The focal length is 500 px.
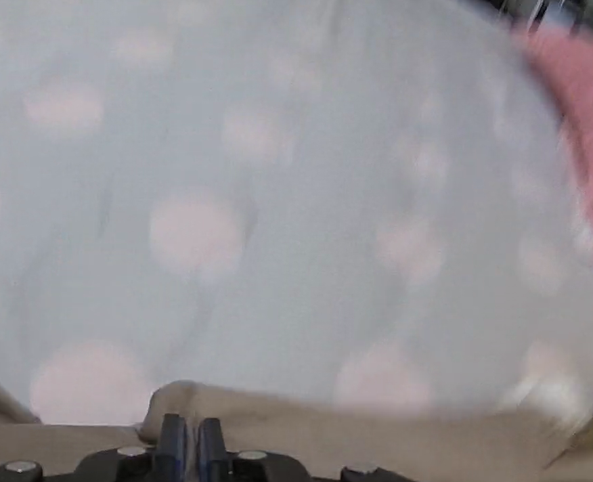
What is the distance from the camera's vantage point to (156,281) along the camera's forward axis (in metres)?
0.32

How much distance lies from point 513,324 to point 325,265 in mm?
189

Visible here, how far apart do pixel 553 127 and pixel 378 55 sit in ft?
1.22

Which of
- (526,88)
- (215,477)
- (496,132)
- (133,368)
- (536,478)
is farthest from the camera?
(526,88)

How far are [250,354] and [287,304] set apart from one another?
2.04 inches

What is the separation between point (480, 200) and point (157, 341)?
0.40 metres

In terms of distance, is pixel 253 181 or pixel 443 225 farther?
pixel 443 225

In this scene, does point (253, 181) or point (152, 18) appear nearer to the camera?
point (253, 181)

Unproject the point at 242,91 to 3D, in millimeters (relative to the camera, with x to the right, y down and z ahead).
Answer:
(-52, -159, 520)

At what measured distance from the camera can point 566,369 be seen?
419mm

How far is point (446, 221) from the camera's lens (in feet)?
1.61

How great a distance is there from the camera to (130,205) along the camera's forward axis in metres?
0.36

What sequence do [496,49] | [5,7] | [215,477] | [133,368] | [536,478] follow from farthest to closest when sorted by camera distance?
1. [496,49]
2. [5,7]
3. [133,368]
4. [536,478]
5. [215,477]

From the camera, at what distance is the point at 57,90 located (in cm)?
42.7

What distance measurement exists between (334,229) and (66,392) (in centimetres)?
24.9

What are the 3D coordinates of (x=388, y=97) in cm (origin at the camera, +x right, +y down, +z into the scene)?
(12.2, -18.5, 63.2)

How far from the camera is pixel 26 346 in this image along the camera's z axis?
260 millimetres

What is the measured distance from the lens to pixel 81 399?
0.25 metres

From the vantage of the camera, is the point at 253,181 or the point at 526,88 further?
the point at 526,88

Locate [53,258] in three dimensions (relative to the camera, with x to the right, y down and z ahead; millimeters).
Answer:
(-158, 9, 306)

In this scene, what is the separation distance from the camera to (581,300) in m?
0.50

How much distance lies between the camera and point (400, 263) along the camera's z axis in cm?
42.2

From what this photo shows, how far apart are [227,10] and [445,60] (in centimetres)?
39.1
